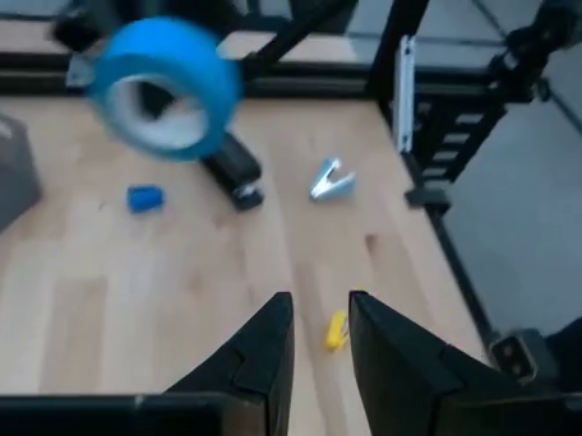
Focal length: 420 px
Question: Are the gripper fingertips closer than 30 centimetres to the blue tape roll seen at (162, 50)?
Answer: Yes

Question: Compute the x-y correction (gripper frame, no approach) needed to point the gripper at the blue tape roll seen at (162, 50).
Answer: Left: 5.6 centimetres, then up: 6.8 centimetres

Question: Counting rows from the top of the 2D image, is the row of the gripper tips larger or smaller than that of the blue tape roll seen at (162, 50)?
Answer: Larger

